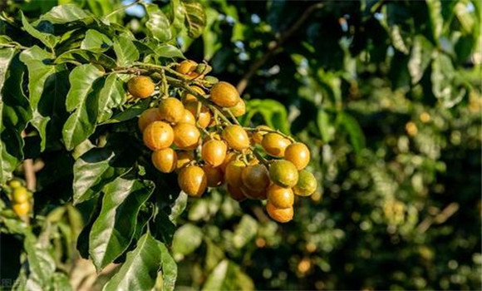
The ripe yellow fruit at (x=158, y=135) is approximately 20 mm in width.
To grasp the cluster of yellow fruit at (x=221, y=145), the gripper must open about 71 mm.
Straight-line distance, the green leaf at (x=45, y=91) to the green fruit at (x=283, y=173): 180 mm.
